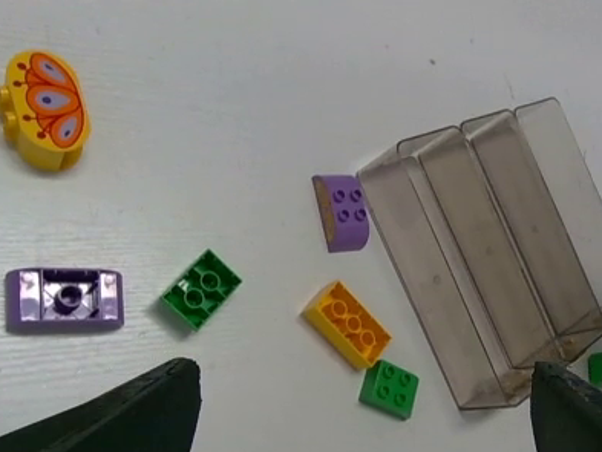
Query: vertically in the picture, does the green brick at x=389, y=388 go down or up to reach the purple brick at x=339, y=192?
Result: up
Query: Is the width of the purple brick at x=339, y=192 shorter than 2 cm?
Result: nope
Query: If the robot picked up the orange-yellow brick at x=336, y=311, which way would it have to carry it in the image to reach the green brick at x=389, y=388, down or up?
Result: down
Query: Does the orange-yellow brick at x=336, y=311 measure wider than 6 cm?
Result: nope
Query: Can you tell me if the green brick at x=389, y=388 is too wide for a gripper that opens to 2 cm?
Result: yep
